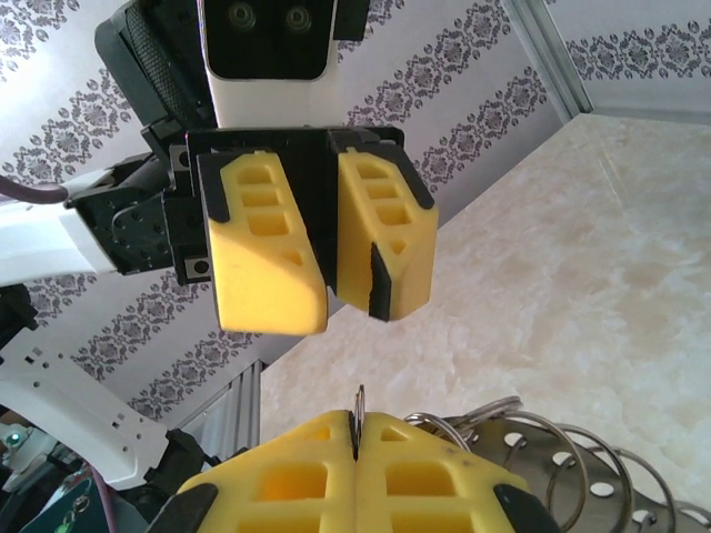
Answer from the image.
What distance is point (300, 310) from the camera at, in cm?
11.2 cm

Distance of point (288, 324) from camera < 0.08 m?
no

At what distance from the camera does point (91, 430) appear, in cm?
43.7 cm

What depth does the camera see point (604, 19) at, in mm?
576 mm

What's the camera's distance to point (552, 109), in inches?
29.7 in

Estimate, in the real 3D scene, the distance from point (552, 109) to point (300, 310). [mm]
792 mm

